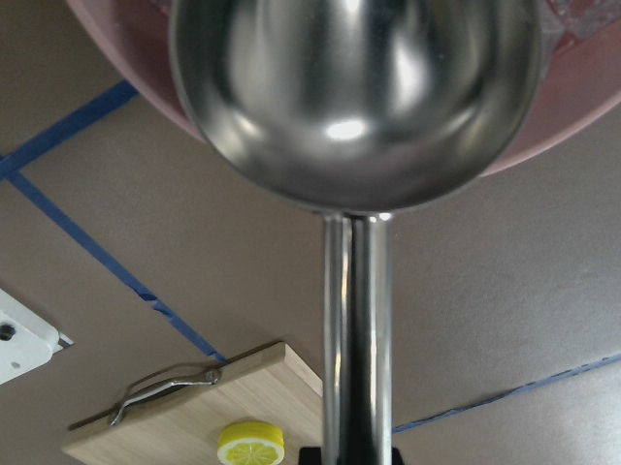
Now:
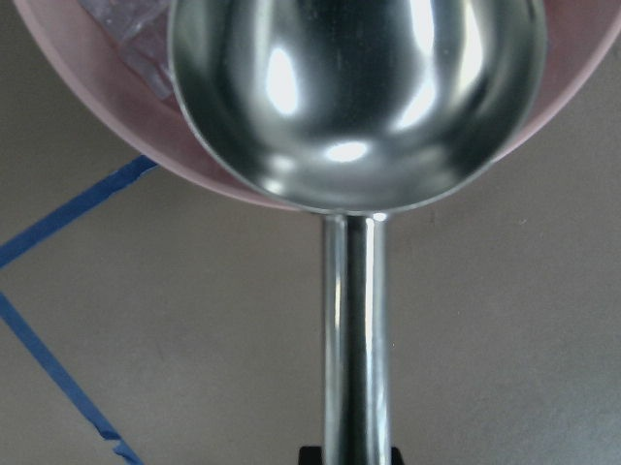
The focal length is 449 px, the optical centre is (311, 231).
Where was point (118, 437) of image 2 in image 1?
[155, 298]
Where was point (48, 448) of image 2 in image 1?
[95, 305]
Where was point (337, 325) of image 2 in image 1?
moved
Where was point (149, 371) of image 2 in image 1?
[180, 251]
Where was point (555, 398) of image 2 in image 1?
[523, 276]
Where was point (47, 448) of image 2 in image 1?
[94, 305]
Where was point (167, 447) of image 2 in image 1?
[198, 305]
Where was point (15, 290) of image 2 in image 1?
[45, 183]
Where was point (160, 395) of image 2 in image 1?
[190, 269]
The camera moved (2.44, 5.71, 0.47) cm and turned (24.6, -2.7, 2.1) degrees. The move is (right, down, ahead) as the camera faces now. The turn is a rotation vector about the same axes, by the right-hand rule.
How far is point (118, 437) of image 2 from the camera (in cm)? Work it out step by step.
Match in image 1: (155, 298)
Lens distortion: small
With the camera's turn undone = (155, 298) rotated by (-24.6, 2.7, -2.1) degrees = (160, 527)
Shift in y = 527 - 437 = 90 px
Pixels from centre = 527 - 231 = 296 px
Depth = (focal length · move down - pixels from centre · move ahead) / shift = (449 · 5.71 - 296 · 0.47) / 90 = (2563.79 - 139.12) / 90 = 2424.67 / 90 = 26.9 cm
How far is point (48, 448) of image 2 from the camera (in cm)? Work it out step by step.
Match in image 1: (95, 305)
Lens distortion: small
With the camera's turn undone = (95, 305) rotated by (-24.6, 2.7, -2.1) degrees = (90, 538)
Shift in y = 538 - 448 = 90 px
Pixels from centre = 538 - 231 = 307 px
Depth = (focal length · move down - pixels from centre · move ahead) / shift = (449 · 5.71 - 307 · 0.47) / 90 = (2563.79 - 144.29) / 90 = 2419.5 / 90 = 26.9 cm
